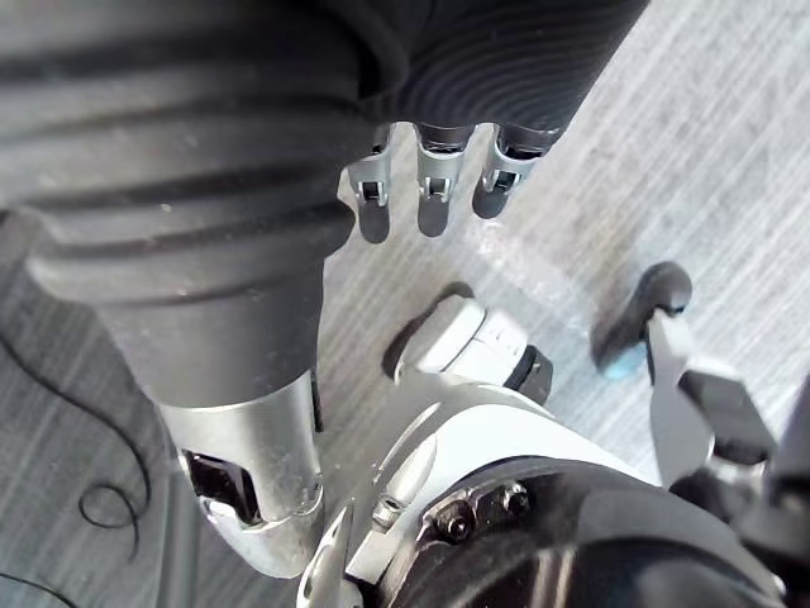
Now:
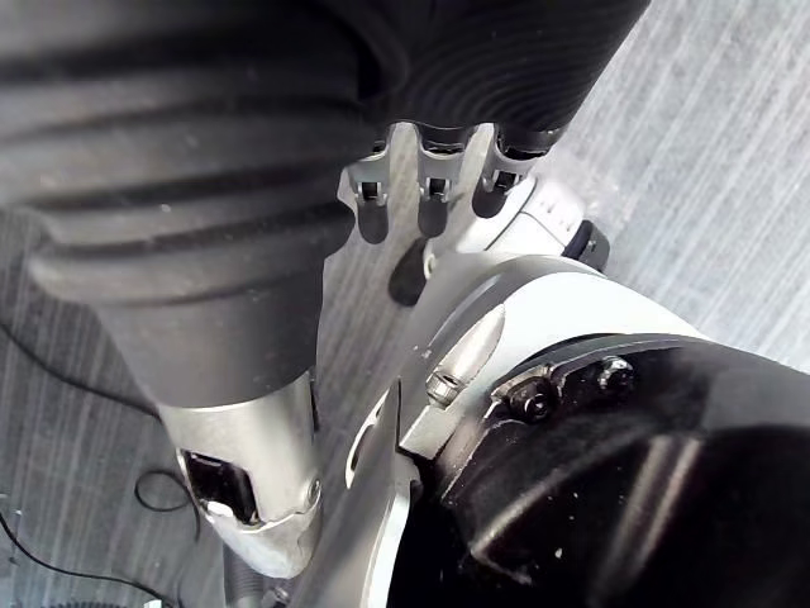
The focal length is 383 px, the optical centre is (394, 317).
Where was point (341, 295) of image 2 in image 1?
[328, 353]
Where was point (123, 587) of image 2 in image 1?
[43, 594]
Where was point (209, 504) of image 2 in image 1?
on the gripper
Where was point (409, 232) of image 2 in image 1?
[403, 309]
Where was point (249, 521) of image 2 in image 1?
on the gripper
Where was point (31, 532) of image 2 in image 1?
out of view
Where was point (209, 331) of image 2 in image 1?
on the gripper
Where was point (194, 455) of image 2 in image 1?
on the gripper
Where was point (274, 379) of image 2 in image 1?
on the gripper
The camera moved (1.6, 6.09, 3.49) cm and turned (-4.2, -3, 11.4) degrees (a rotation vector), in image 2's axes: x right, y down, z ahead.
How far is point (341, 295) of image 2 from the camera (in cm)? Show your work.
In image 1: (328, 353)
Lens distortion: small
Without the rotation = (328, 353) rotated by (4.2, 3, -11.4) degrees = (354, 335)
Parallax in y = 335 - 295 = 40 px
Pixels from centre = 335 - 317 = 18 px
Depth = (focal length * move down - pixels from centre * move ahead) / parallax = (383 * 6.09 - 18 * 3.49) / 40 = (2332.47 - 62.82) / 40 = 2269.65 / 40 = 56.7 cm
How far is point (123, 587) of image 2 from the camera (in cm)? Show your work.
In image 1: (43, 594)
Lens distortion: too large to triangulate
Estimated depth: about 71.9 cm
